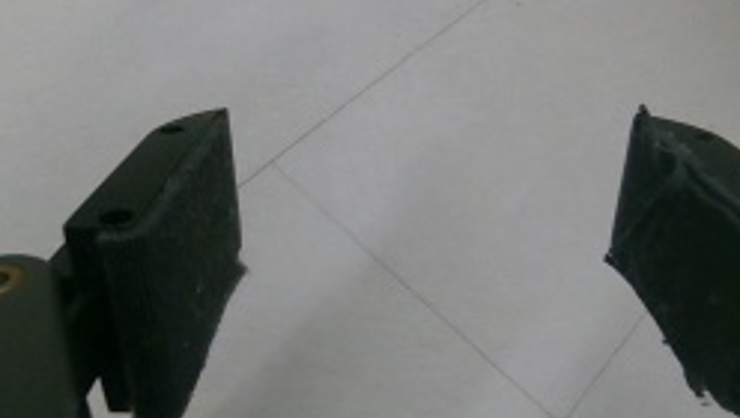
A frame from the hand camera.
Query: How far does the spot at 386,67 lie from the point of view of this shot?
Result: The camera is 183 millimeters from the spot at 386,67.
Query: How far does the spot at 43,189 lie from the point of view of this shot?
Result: The camera is 156 millimeters from the spot at 43,189.
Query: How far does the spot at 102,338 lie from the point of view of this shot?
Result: The camera is 79 millimeters from the spot at 102,338.
